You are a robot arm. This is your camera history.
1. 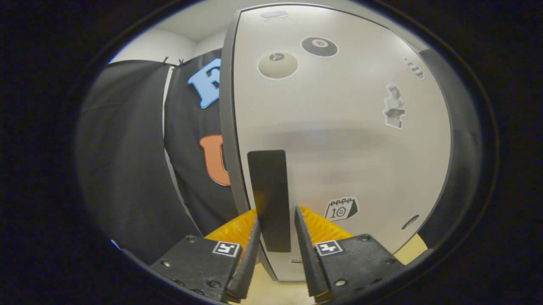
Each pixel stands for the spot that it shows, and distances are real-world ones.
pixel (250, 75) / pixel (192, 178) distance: 71 cm
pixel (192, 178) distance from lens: 64 cm
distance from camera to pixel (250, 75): 14 cm
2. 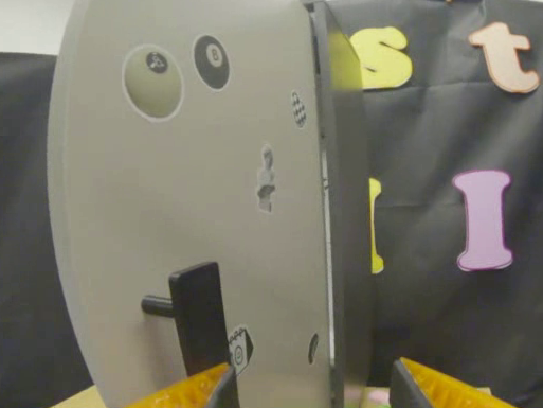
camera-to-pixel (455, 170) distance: 87 cm
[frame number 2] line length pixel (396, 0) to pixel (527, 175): 81 cm
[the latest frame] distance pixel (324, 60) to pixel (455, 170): 62 cm
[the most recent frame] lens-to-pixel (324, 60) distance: 45 cm
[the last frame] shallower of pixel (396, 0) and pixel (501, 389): Pixel (501, 389)
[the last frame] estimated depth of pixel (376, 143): 97 cm
